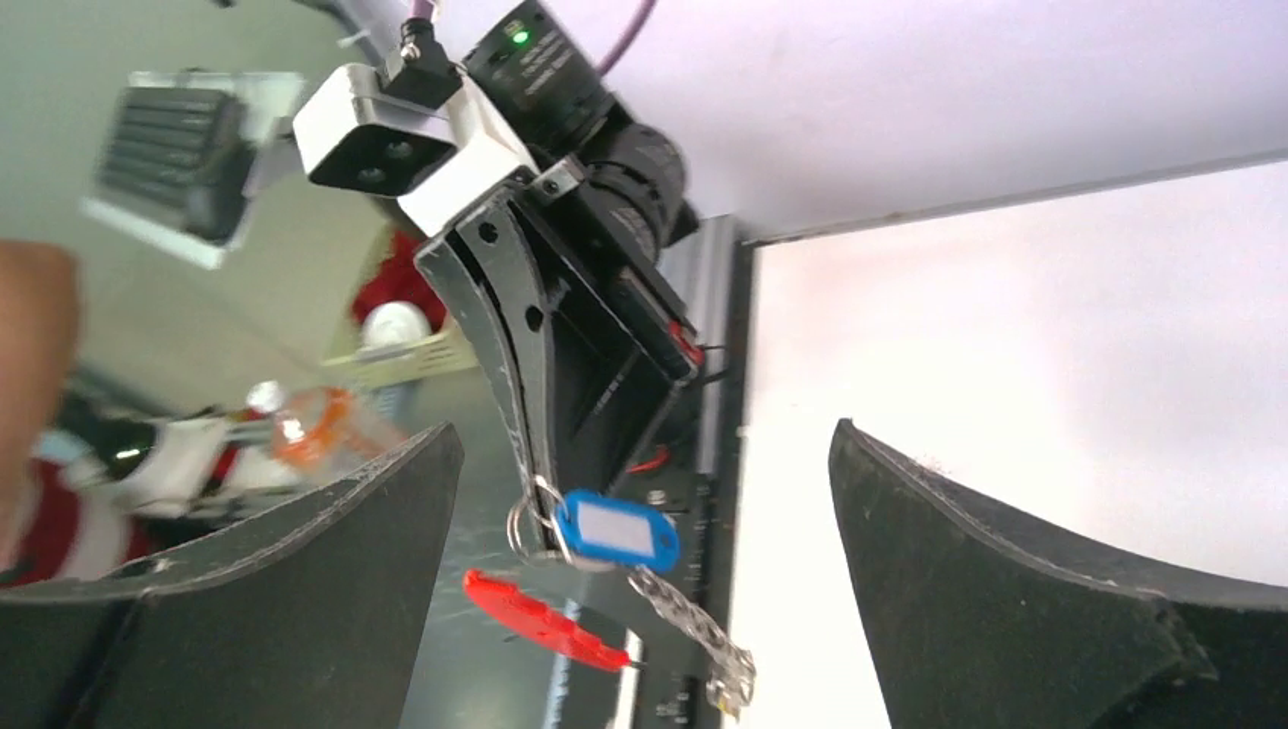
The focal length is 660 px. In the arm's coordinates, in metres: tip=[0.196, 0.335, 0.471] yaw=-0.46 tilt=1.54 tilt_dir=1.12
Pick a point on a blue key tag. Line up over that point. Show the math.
Blue key tag: pixel (618, 532)
Going straight down, the gripper lands: below the picture
Offset right in the picture: about -0.033 m
Offset up in the picture: about 0.008 m
Picture right, in the arm's axes = (cos(yaw), sin(yaw)) = (cos(-0.46), sin(-0.46)) = (0.896, -0.444)
Picture up, in the arm's axes = (-sin(yaw), cos(yaw)) = (0.444, 0.896)
Move = offset right * picture right + offset up * picture up = -0.033 * (0.896, -0.444) + 0.008 * (0.444, 0.896) = (-0.026, 0.022) m
Goal = tip + move = (0.196, 0.335) + (-0.026, 0.022) = (0.170, 0.357) m
Length of the move = sqrt((-0.026)^2 + 0.022^2) = 0.034 m
Already lined up (within 0.02 m)? 0.034 >= 0.02, so no
